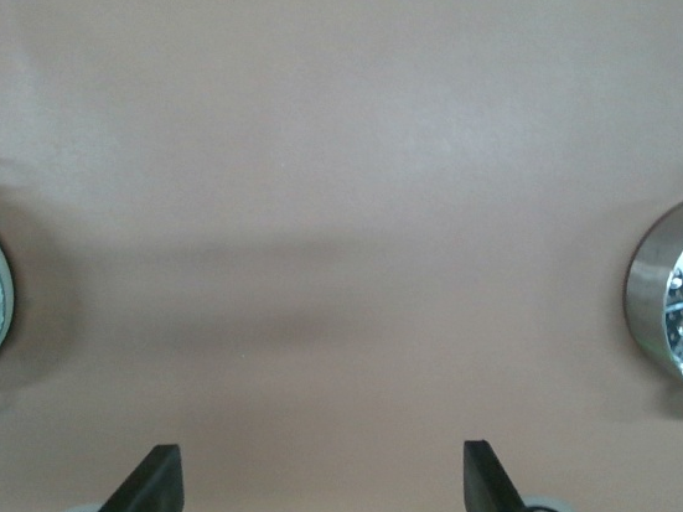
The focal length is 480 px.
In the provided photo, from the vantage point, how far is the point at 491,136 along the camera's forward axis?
0.54 metres

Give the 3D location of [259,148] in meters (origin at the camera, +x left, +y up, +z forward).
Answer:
(0.094, 0.124, 0.561)

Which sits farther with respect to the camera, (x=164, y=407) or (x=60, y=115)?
(x=164, y=407)

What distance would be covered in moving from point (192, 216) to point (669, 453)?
26.07 inches

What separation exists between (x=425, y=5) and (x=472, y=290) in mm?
322

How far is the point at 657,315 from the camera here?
49.0 cm

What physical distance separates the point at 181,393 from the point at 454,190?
426 millimetres

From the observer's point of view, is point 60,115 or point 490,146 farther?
point 60,115

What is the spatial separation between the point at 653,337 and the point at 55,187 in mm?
712

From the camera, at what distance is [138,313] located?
60.5 centimetres

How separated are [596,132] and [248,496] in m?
0.63

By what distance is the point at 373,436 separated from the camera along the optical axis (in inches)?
23.85

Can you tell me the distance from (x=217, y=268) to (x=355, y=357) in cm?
20.1

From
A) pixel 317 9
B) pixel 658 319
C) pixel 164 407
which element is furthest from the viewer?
pixel 164 407

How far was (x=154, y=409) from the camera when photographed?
2.049 ft

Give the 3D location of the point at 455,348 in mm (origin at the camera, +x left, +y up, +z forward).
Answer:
(-140, -114, 579)

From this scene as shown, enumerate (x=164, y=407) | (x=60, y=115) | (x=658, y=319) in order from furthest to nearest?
(x=164, y=407) → (x=60, y=115) → (x=658, y=319)

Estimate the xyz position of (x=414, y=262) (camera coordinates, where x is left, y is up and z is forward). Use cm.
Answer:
(-8.7, -0.8, 56.7)

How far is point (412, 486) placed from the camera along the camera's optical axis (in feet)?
2.01

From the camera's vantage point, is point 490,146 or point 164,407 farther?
point 164,407

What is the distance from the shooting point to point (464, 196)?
21.66 inches

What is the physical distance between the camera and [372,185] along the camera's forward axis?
55.7 centimetres

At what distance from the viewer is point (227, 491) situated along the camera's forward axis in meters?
0.64
